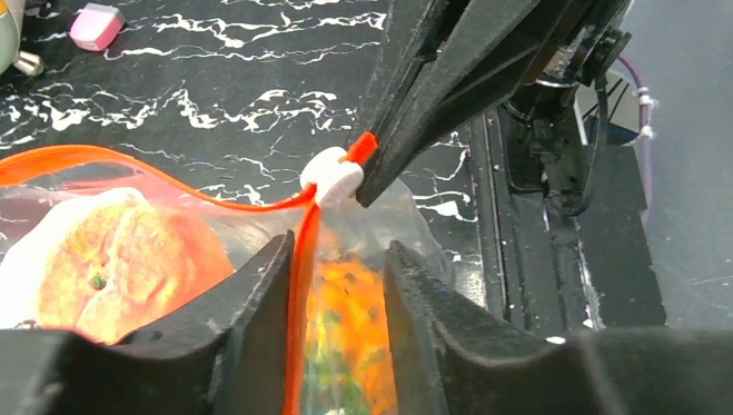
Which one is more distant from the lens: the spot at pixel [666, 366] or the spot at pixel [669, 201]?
the spot at pixel [669, 201]
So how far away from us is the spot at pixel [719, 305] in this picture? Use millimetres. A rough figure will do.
roughly 383 mm
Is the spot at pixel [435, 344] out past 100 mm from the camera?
no
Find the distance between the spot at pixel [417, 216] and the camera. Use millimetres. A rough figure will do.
roughly 419 mm
